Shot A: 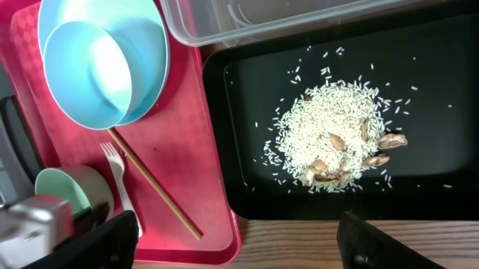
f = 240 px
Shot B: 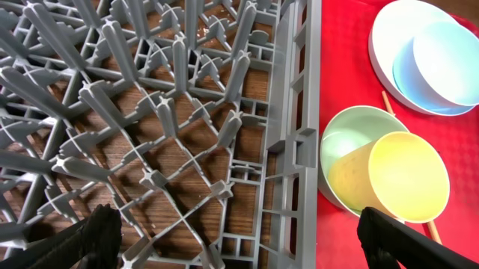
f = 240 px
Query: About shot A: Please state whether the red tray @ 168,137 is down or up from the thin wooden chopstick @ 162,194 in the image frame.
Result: up
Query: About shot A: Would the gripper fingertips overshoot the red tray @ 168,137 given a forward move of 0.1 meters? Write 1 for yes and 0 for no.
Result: 0
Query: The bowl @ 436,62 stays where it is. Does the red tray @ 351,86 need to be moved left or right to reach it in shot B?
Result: right
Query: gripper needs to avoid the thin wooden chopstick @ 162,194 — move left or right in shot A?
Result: right
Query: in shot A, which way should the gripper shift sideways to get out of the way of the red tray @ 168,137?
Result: right
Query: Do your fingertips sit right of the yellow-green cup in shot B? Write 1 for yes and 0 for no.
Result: 0
